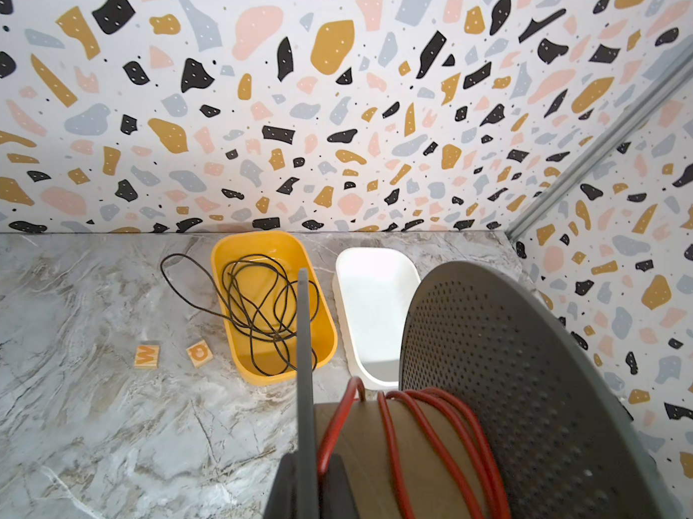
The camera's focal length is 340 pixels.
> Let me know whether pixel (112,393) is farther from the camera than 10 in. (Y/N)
Y
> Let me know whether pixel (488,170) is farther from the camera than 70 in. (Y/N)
N
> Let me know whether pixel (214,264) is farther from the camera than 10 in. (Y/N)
Y
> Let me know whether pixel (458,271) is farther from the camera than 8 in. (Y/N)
N
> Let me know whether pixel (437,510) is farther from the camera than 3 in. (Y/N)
Y
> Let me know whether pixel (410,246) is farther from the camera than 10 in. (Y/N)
Y
